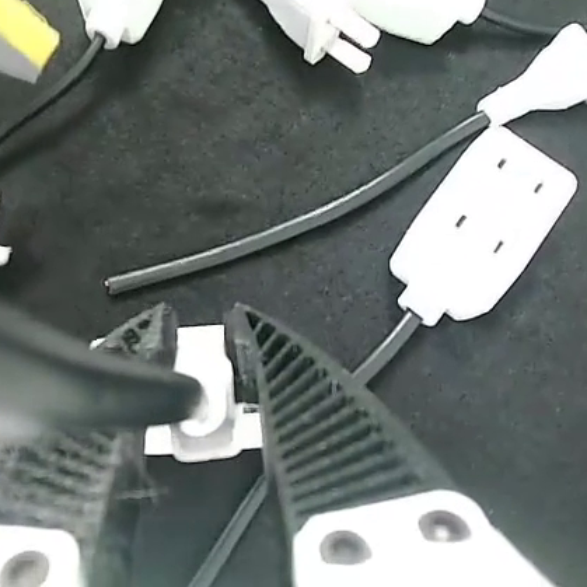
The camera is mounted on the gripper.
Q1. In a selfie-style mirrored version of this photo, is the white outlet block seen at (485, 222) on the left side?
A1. Yes.

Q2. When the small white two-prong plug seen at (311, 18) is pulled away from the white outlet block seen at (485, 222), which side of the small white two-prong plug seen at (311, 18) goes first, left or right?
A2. Left.

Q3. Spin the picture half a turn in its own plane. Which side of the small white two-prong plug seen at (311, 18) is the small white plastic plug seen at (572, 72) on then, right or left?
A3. Left.

